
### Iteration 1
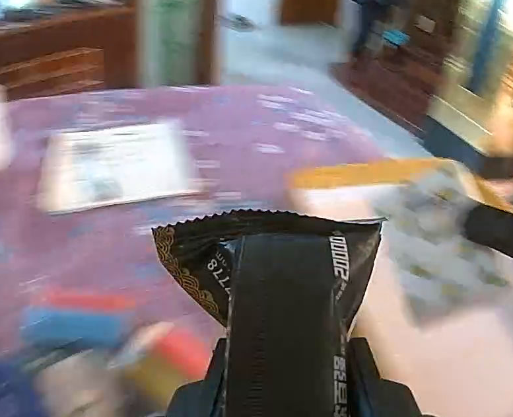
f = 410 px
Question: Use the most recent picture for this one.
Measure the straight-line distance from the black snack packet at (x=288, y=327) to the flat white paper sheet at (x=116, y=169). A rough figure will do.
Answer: about 0.43 metres

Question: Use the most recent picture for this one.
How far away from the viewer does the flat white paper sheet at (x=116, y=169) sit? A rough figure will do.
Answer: about 0.48 metres


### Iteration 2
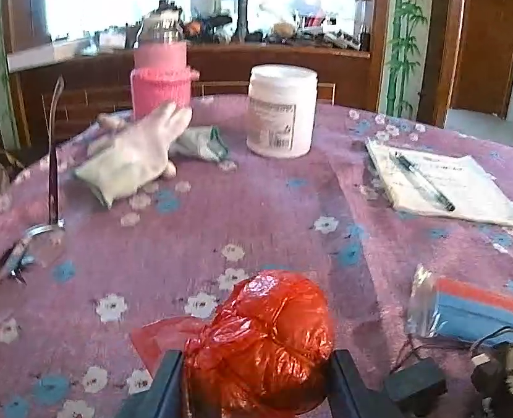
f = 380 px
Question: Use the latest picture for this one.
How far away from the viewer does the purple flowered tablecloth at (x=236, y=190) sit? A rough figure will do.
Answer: about 0.39 metres

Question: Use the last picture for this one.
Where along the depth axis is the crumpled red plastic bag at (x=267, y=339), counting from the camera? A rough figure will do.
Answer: about 0.10 metres

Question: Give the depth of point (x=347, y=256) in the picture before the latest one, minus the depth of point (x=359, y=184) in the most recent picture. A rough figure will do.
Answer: -0.30 metres

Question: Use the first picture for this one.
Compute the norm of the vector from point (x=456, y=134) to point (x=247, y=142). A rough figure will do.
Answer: about 1.89 metres

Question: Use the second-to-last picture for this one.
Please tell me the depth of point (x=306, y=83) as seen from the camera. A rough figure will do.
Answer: about 3.00 metres

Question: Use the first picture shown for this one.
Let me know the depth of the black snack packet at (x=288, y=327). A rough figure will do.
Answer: about 0.09 metres

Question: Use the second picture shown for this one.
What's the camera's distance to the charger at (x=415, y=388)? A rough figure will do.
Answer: about 0.17 metres

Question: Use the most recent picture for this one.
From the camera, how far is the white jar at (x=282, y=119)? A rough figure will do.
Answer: about 0.45 metres

